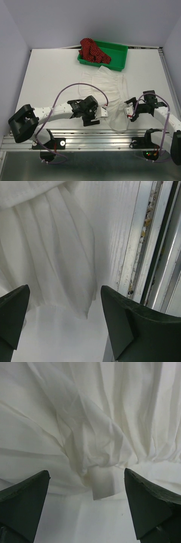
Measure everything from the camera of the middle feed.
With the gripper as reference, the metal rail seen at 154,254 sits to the right.
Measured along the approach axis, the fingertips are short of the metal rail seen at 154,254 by 0.039 metres.
